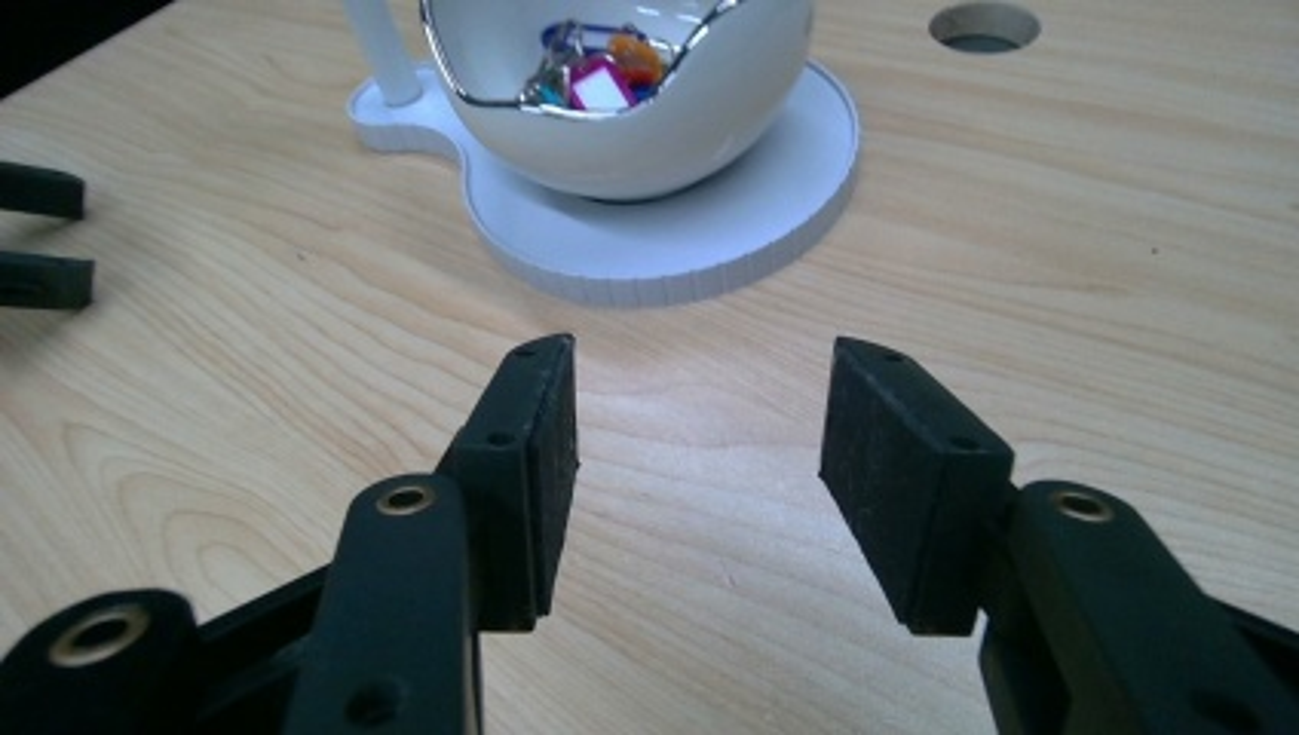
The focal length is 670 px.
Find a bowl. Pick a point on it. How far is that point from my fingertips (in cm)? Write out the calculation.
Where the fingertips would meet: pixel (701, 406), depth ≈ 11.2 cm
Bowl: pixel (629, 154), depth ≈ 21.1 cm
Ahead = object depth - fingertip depth = 21.1 - 11.2 = 9.9 cm
Right of the fingertips ≈ -1.5 cm
Down from the fingertips ≈ -7.4 cm
Distance = √(ahead² + right² + down²) = √(9.9² + (-1.5)² + (-7.4)²) = 12.5 cm
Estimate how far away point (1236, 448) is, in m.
0.183
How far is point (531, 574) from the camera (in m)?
0.078
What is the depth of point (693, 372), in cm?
22.5
